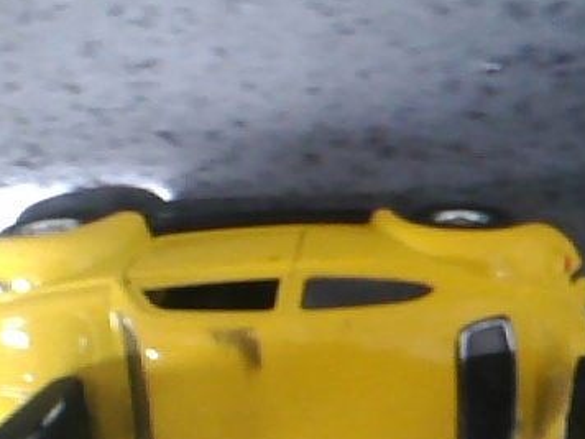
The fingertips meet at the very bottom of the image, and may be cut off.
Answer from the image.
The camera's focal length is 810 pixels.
How far does the camera sit from the yellow beetle? Roughly is fine.
Answer:
11 centimeters
